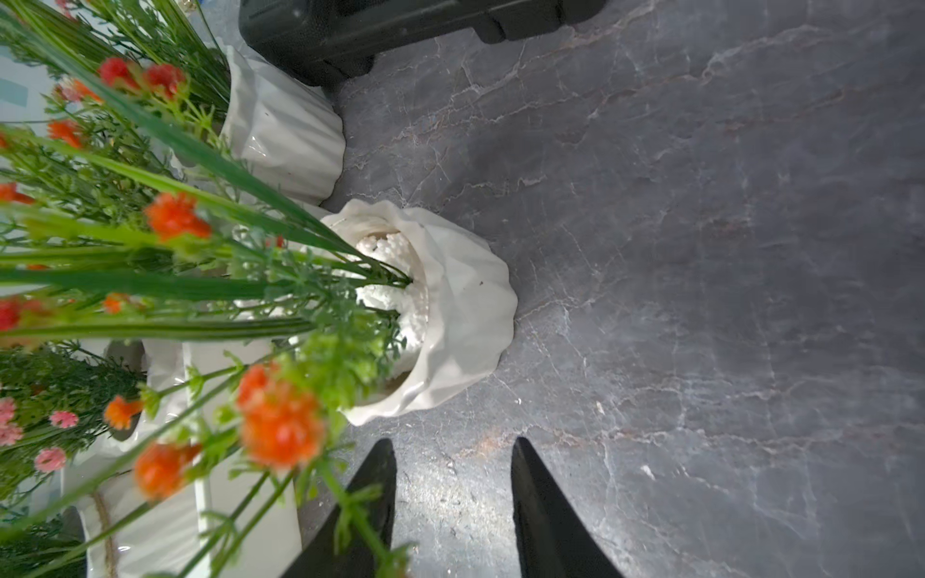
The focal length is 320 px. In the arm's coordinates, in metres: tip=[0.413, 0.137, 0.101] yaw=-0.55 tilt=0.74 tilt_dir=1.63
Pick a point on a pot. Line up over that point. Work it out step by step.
Pot: at (464, 330)
Going straight down, the gripper lands at: (534, 403)
Gap right in the picture ~ -0.014 m
Gap up in the picture ~ 0.037 m
Picture right, in the arm's axes = (cos(yaw), sin(yaw)) = (cos(-0.55), sin(-0.55)) = (0.853, -0.523)
Picture up, in the arm's axes = (-sin(yaw), cos(yaw)) = (0.523, 0.853)
Move = gap right * picture right + gap up * picture up = -0.014 * (0.853, -0.523) + 0.037 * (0.523, 0.853) = (0.007, 0.039) m
Target = tip + move = (0.413, 0.137) + (0.007, 0.039) = (0.420, 0.176) m
Distance to move = sqrt(0.007**2 + 0.039**2) = 0.040 m
Lined up to begin with (within 0.02 m)? 0.040 >= 0.02, so no
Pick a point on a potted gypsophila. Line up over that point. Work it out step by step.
Potted gypsophila: at (281, 125)
Going straight down, the gripper lands at: (534, 403)
Gap right in the picture ~ -0.144 m
Gap up in the picture ~ 0.156 m
Picture right, in the arm's axes = (cos(yaw), sin(yaw)) = (cos(-0.55), sin(-0.55)) = (0.853, -0.523)
Picture up, in the arm's axes = (-sin(yaw), cos(yaw)) = (0.523, 0.853)
Move = gap right * picture right + gap up * picture up = -0.144 * (0.853, -0.523) + 0.156 * (0.523, 0.853) = (-0.041, 0.208) m
Target = tip + move = (0.413, 0.137) + (-0.041, 0.208) = (0.372, 0.345) m
Distance to move = sqrt((-0.041)**2 + 0.208**2) = 0.212 m
Lined up to begin with (within 0.02 m)? 0.212 >= 0.02, so no
